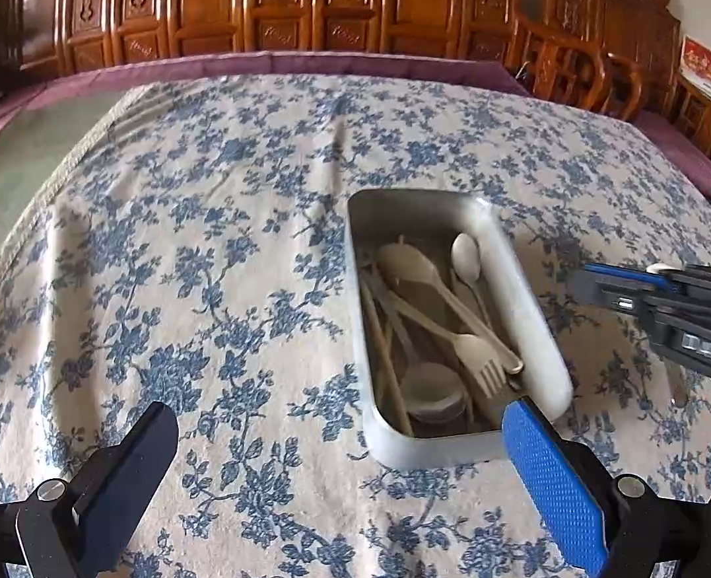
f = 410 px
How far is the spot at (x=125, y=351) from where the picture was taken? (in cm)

~26.5cm

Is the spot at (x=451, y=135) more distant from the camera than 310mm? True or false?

true

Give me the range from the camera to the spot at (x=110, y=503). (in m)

~0.068m

